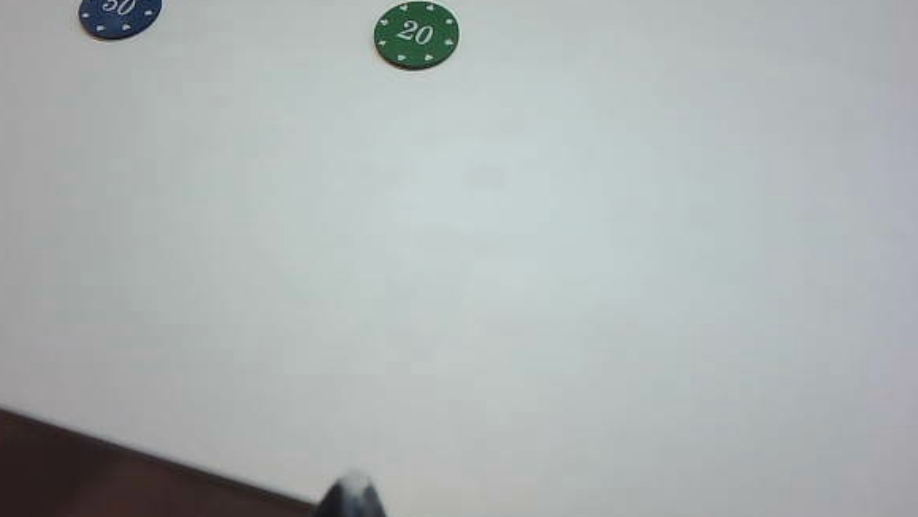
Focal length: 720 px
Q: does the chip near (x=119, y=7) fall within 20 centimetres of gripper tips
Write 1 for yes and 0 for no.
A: 0
